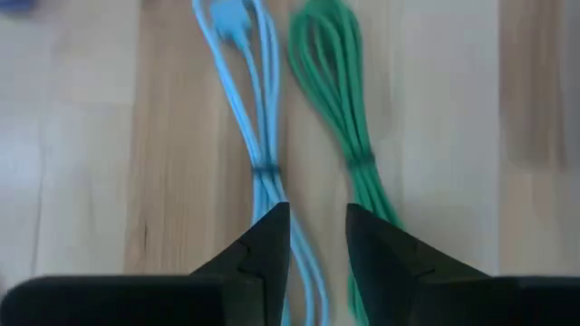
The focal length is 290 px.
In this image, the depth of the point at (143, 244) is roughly 0.137 m.
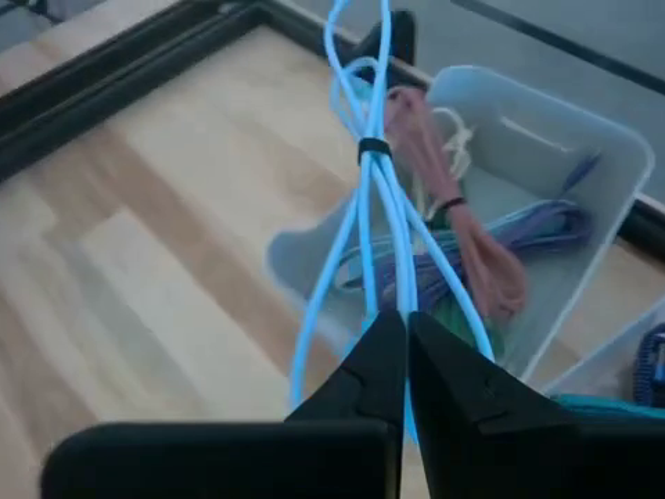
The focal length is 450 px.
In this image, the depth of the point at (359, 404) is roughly 0.063 m.
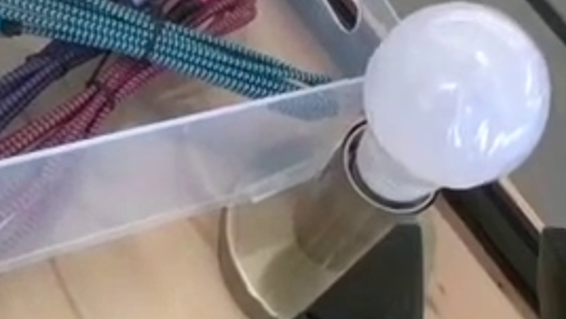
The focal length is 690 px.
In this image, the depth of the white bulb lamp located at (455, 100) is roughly 0.193 m.
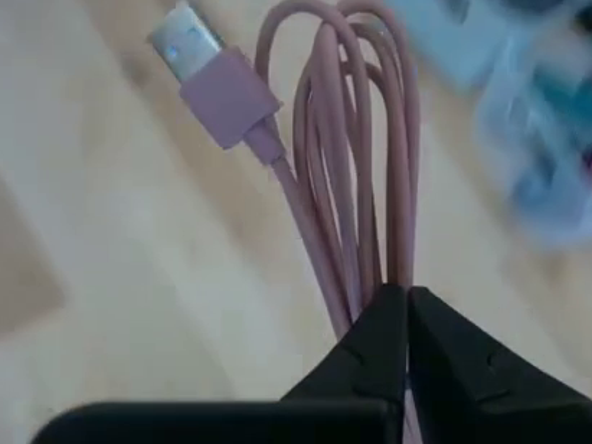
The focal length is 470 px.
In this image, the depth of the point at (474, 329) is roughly 0.078 m.
